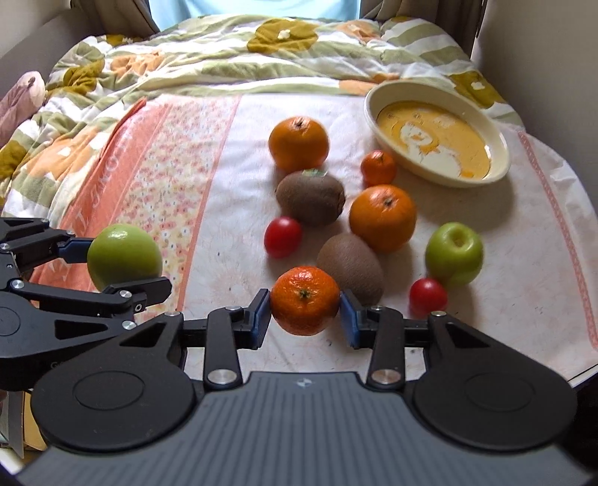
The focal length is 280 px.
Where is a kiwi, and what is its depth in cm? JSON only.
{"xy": [351, 267], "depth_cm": 19.8}
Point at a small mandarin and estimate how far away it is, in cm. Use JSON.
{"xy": [305, 299], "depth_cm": 12.7}
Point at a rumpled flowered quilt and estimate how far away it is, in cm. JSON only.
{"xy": [209, 56], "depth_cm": 79.3}
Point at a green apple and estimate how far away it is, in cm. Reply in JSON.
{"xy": [125, 256], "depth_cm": 14.4}
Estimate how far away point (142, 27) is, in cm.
102.0
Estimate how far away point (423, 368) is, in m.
0.183
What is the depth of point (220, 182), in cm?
28.5
